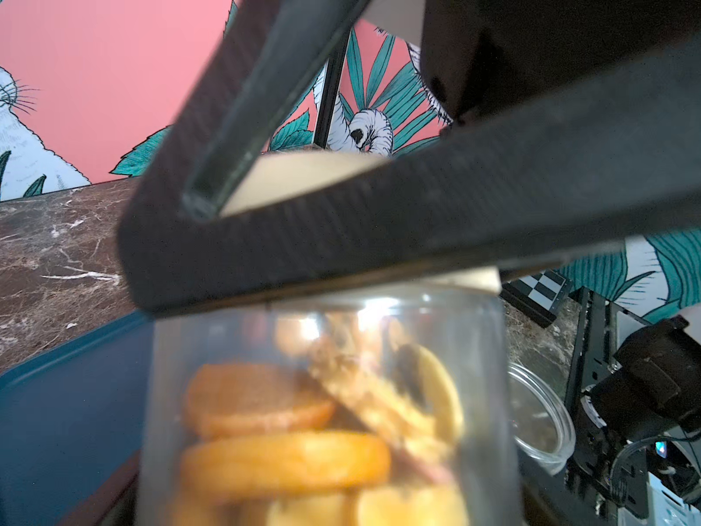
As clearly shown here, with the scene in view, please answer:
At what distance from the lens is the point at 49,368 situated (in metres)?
0.257

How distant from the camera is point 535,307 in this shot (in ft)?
1.673

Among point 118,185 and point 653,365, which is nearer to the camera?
point 653,365

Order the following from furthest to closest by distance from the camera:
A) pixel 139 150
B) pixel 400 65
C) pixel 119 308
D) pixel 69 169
pixel 400 65 > pixel 139 150 > pixel 69 169 > pixel 119 308

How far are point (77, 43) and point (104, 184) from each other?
0.630 feet

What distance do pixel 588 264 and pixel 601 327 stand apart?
0.128 meters

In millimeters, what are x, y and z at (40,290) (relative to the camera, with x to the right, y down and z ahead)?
(-354, 29, 309)

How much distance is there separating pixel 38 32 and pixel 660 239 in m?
1.003

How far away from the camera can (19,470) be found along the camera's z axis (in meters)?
0.206

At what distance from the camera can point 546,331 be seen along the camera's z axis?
0.507 m

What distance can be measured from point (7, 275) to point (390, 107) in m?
0.762

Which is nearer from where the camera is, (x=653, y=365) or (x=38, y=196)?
(x=653, y=365)

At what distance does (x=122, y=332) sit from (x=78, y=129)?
365 millimetres

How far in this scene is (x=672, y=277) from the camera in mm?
560

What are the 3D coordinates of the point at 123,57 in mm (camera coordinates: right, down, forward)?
(-371, -314, 443)

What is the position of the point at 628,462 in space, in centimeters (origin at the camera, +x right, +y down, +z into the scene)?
(31.1, 21.0, 36.4)

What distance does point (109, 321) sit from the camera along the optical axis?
0.295 m

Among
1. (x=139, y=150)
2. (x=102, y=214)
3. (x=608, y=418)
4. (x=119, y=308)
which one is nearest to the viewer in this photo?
(x=119, y=308)

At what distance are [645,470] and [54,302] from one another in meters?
0.684

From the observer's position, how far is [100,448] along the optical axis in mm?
230

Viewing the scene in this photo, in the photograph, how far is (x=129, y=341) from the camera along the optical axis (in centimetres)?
29.6

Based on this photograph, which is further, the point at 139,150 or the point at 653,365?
the point at 139,150

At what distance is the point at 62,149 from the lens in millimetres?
437
